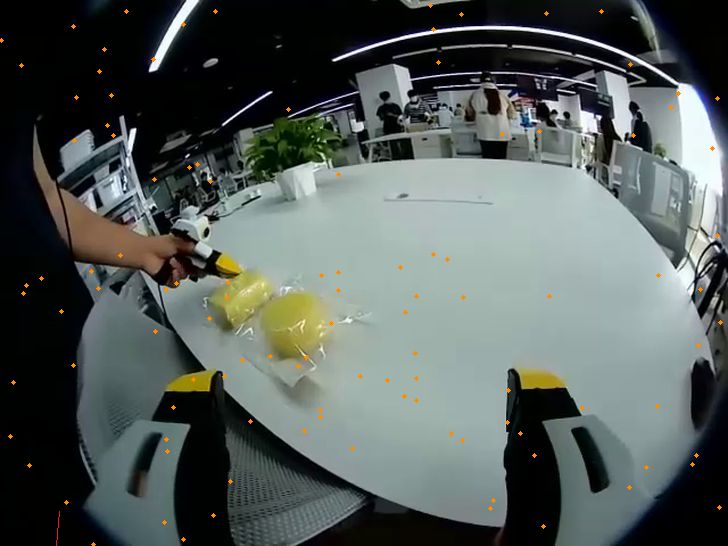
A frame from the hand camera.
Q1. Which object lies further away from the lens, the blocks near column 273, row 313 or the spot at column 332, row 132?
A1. the spot at column 332, row 132

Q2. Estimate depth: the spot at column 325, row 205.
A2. 71.0 cm

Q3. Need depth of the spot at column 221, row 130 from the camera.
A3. 474.0 cm

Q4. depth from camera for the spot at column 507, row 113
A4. 184.2 cm

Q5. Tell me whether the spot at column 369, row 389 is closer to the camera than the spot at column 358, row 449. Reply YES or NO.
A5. NO

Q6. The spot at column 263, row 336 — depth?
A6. 29.3 cm

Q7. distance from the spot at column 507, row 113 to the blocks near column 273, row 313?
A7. 285.5 cm

